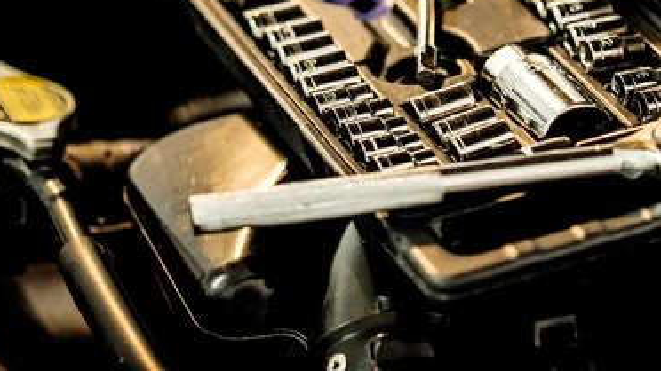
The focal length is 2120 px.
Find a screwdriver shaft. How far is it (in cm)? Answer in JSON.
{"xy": [427, 34], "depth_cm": 89.0}
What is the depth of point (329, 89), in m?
0.862
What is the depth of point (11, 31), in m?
1.112
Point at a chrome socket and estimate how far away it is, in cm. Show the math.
Location: (541, 94)
Edge pixels: (485, 61), (597, 132)
Span in the image = √((597 - 485)² + (132 - 61)²) = 133 px
Real span ≈ 5.3 cm
Depth = focal length × real span / span in the image = 2120 × 5.3 / 133 = 84.5 cm
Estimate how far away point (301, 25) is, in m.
0.897
